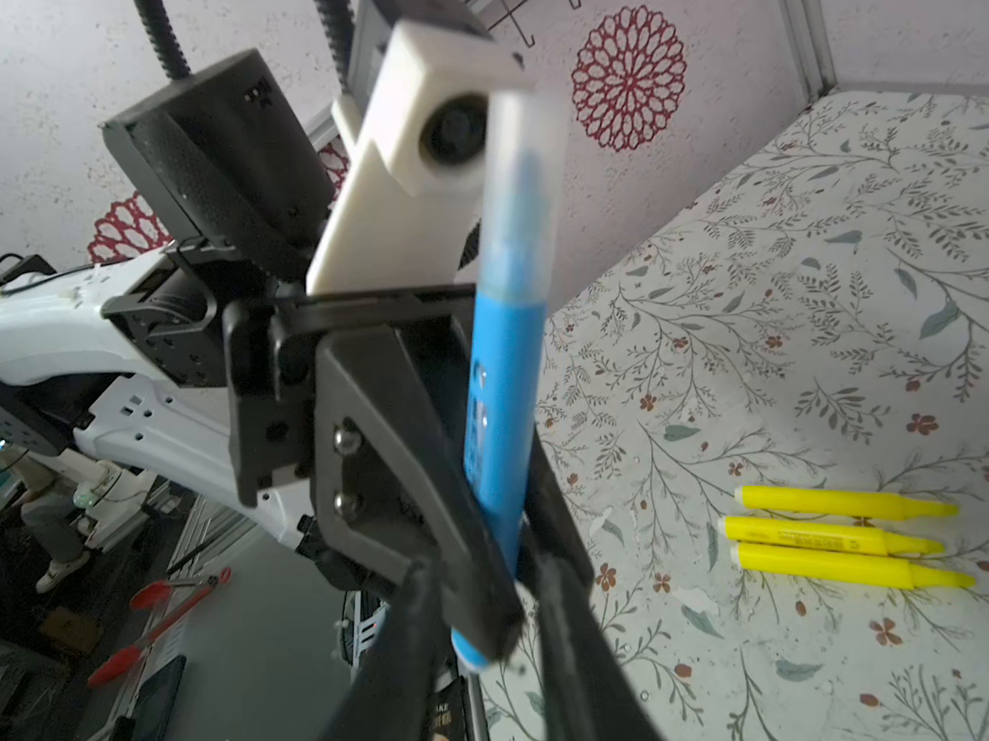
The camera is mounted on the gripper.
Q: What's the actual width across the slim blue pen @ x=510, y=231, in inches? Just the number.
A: 0.6
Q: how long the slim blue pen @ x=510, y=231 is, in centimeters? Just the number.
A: 8.8
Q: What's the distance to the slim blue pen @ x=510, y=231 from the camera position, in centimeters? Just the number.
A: 9.1
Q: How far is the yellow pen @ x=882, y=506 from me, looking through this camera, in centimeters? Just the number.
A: 31.0
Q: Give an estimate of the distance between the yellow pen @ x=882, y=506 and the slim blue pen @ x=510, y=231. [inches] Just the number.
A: 14.1
